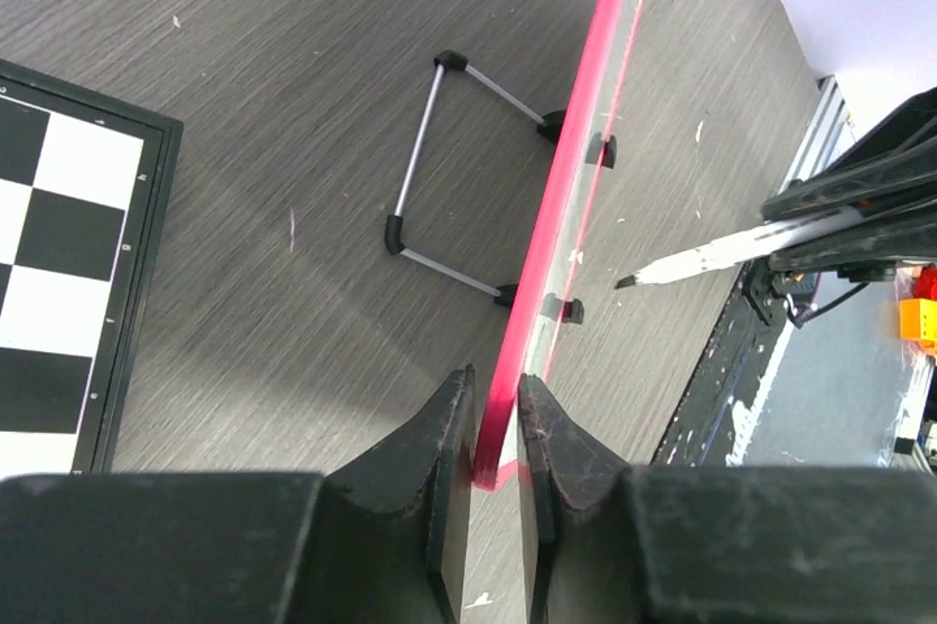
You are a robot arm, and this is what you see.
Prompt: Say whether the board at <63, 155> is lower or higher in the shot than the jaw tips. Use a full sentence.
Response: In the shot, the board at <63, 155> appears higher than the jaw tips.

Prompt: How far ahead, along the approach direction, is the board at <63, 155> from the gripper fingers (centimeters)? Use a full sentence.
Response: The board at <63, 155> lies ahead of the gripper tips, along the gripper axis, by 13.6 centimeters.

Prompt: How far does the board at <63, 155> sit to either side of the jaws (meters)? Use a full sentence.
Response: Measured sideways from the fingers, the position of the board at <63, 155> is 0.197 meters to the left.

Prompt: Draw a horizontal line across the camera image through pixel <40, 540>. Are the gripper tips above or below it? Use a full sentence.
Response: The gripper tips appear above pixel <40, 540> in the camera image.

